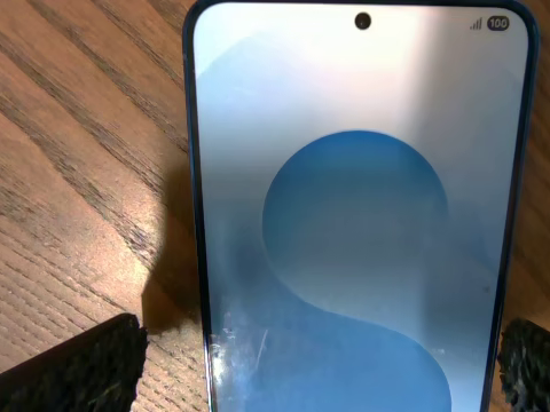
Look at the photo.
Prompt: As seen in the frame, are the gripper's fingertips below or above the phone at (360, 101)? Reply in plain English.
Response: In the frame, the gripper's fingertips are below the phone at (360, 101).

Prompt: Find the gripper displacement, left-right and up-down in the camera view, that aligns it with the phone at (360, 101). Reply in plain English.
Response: You'd go 1 centimeter right and 6 centimeters up.

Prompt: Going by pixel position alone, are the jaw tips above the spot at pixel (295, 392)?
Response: Yes.

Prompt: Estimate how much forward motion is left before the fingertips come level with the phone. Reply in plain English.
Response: 1 centimeter forward.

